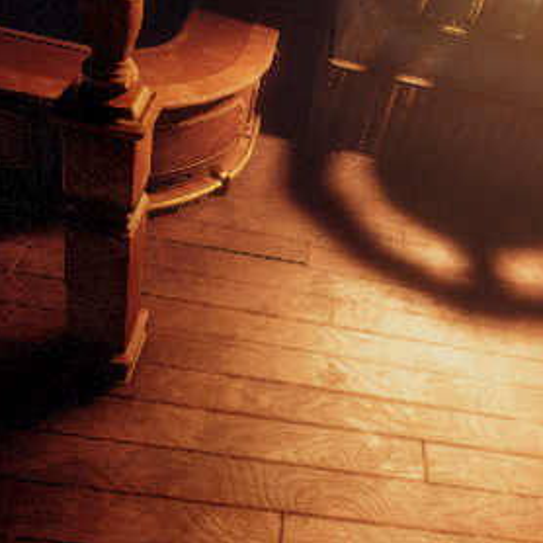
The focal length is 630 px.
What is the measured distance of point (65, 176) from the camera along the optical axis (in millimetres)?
2756

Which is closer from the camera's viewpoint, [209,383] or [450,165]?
[209,383]

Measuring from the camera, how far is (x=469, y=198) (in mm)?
5492

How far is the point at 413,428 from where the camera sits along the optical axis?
146 inches

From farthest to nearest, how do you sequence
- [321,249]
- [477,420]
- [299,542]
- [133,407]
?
[321,249] → [477,420] → [133,407] → [299,542]

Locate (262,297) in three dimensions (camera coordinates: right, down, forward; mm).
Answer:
(-30, 149, 4257)

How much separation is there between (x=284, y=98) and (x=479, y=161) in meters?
2.06

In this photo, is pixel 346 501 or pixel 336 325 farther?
pixel 336 325

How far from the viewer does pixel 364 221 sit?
5002 millimetres

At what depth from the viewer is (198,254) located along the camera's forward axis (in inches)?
175

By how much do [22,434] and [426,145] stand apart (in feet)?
12.7

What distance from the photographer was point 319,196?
5.14 metres

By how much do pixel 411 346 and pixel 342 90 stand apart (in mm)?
2349

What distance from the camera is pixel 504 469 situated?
11.8 feet

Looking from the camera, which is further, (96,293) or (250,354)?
(250,354)

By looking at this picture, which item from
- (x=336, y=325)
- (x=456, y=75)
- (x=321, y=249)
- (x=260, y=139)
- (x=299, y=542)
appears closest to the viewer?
(x=299, y=542)

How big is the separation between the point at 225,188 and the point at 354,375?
5.98 feet

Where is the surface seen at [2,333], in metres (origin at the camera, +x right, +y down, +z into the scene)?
(-1.45, 0.30, 3.79)

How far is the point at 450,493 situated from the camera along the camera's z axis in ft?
11.4

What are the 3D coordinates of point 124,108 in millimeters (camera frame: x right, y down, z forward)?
(-573, -664, 2531)

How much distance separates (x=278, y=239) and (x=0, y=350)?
1.89m

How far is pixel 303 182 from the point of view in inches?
206

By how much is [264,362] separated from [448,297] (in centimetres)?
151
